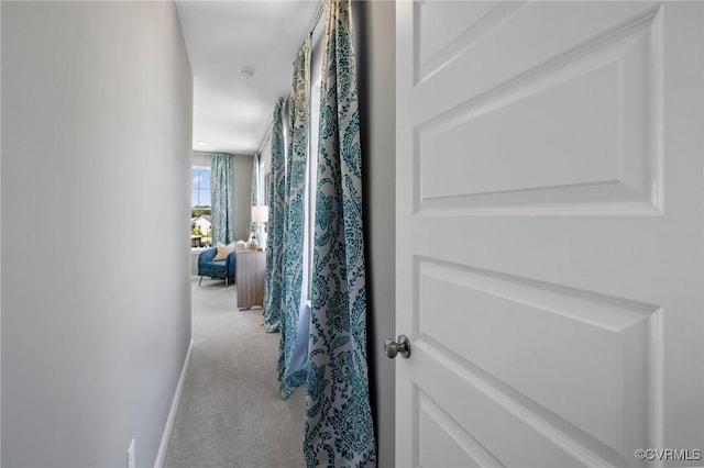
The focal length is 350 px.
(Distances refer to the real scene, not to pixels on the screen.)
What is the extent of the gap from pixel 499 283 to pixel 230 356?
10.1ft

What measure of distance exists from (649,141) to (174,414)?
259cm

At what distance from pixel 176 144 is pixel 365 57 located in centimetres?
156

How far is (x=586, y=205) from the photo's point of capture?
519mm

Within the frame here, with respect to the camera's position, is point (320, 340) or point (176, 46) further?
point (176, 46)

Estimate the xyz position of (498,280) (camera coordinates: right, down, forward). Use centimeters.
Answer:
(28, 9, 68)

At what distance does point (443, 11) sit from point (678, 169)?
637mm

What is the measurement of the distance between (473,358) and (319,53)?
103 inches

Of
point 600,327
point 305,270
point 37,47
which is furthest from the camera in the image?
point 305,270

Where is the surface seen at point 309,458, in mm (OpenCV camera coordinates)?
(-210, 1116, 1757)

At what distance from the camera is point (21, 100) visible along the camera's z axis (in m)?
0.66

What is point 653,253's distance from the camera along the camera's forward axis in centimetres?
44

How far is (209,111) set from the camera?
465 centimetres

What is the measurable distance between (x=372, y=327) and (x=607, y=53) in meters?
1.28

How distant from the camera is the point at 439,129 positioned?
0.86m

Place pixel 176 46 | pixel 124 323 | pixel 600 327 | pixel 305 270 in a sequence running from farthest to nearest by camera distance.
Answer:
pixel 305 270
pixel 176 46
pixel 124 323
pixel 600 327

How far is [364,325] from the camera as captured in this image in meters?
1.53

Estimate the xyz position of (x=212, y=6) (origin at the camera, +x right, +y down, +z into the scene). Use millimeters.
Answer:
(-907, -1488, 2309)

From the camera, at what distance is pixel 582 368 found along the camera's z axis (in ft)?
1.72

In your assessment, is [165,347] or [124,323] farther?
[165,347]

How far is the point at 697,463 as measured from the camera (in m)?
0.39

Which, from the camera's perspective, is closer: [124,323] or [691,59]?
[691,59]

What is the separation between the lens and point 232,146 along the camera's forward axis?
6.85 m
